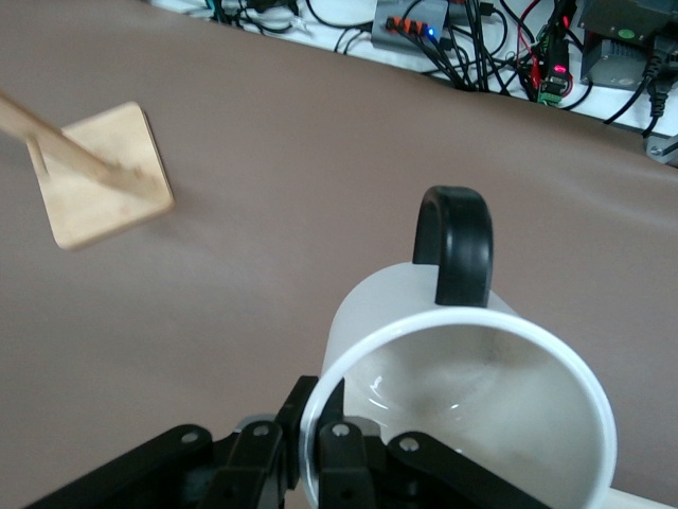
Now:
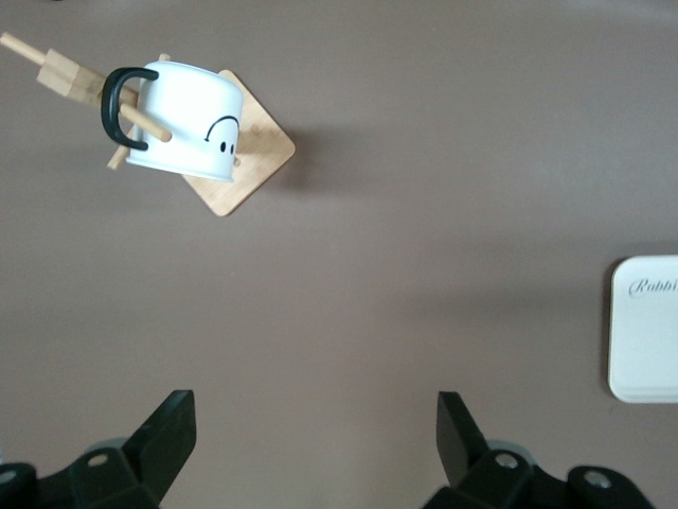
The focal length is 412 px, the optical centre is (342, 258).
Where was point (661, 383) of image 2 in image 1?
out of view
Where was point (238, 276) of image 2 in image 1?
[48, 321]
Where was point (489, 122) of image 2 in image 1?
[385, 244]
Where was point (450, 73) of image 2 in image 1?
[359, 182]
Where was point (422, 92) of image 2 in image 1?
[324, 191]
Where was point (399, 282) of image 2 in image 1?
[227, 393]
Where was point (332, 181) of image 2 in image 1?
[196, 250]
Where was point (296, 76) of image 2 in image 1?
[203, 134]
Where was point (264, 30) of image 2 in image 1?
[191, 83]
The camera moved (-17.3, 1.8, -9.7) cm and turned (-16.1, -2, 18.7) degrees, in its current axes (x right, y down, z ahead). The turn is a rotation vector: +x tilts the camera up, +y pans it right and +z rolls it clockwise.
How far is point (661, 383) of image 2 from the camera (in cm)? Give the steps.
Same point in image 1: out of view, so can't triangulate
Depth ≈ 61.3 cm
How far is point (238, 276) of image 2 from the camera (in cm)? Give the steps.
Same point in image 1: (48, 321)
Lens distortion: small
Corrected for the turn = (48, 321) rotated by (16.1, 2, -18.7) degrees = (93, 290)
Shift in x = 93 - 238 = -145 px
Pixels from centre = 93 - 342 = -249 px
Depth = (focal length × move right - pixels from centre × move ahead) / shift = (412 × (-17.3) - (-249) × (-9.7)) / (-145) = (-7127.6 - 2415.3) / (-145) = -9542.9 / (-145) = 65.8 cm
